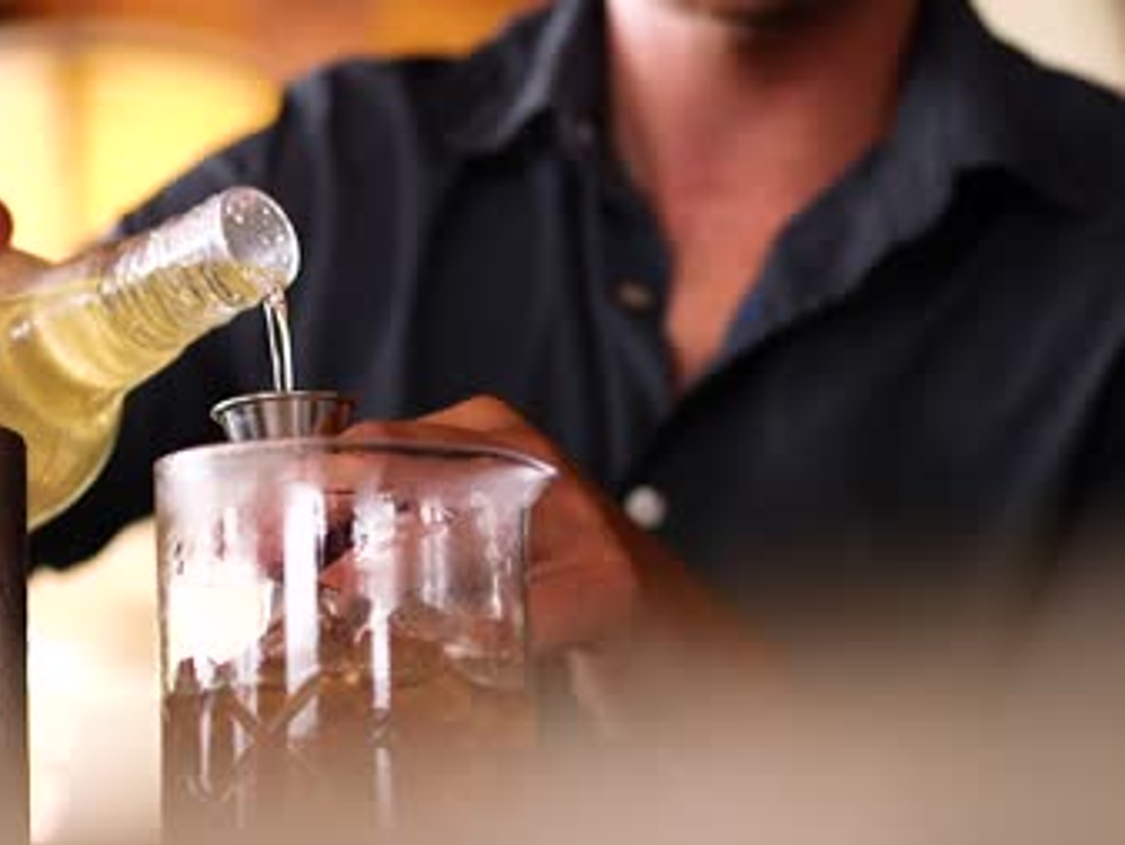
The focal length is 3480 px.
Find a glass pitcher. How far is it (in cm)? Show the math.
Pixel: (342, 632)
Endpoints: (232, 829), (445, 445)
Size in the image = sqrt((445 - 232)**2 + (829 - 445)**2) = 439 px
Physical size ~ 12.0 cm
Depth = focal length * physical size / size in the image = 3480 * 12.0 / 439 = 95.1 cm
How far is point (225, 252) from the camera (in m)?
1.022
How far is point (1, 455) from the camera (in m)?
0.970
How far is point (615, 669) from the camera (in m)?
1.269
